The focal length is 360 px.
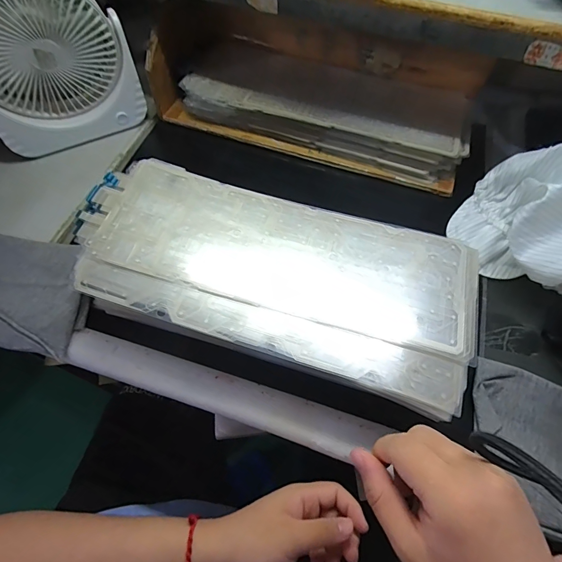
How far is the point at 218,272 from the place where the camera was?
0.334 metres

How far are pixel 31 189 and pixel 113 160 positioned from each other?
11.0 cm

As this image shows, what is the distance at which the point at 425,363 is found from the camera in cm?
30.0

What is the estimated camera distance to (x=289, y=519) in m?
0.306

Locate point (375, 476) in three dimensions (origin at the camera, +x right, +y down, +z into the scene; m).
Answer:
(0.059, 0.122, 0.226)

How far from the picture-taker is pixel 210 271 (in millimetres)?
334

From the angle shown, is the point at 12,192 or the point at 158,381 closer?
the point at 158,381

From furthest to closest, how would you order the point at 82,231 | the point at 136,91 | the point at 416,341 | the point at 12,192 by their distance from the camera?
the point at 136,91 > the point at 12,192 > the point at 82,231 > the point at 416,341

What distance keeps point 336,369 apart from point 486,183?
326 millimetres

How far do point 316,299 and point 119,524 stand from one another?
26.7 centimetres

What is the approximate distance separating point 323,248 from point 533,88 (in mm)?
551

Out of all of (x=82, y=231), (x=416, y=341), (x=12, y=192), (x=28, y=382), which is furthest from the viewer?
(x=28, y=382)

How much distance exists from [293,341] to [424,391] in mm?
113

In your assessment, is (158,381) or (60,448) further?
(60,448)

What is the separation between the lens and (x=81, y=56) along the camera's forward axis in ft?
1.521

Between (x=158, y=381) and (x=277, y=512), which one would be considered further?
(x=158, y=381)

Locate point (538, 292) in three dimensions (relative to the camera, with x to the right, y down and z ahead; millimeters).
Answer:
(300, 13, 420)

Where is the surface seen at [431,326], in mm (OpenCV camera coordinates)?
(131, 40, 313)

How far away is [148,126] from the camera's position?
54.4 centimetres

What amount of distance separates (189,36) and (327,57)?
22.2 centimetres

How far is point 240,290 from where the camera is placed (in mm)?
328

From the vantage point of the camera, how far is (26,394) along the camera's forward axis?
1233mm

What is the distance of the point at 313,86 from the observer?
57.6 centimetres
